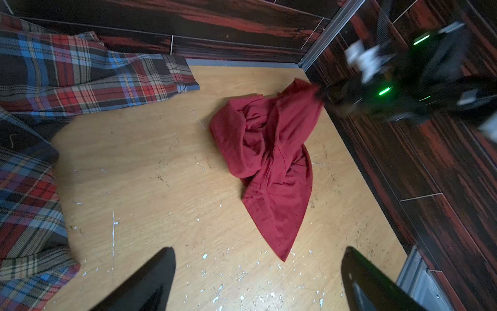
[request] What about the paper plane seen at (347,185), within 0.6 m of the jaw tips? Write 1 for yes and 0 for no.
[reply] I don't see any paper plane in this image.
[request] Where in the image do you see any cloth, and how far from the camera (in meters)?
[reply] (268,161), 0.381 m
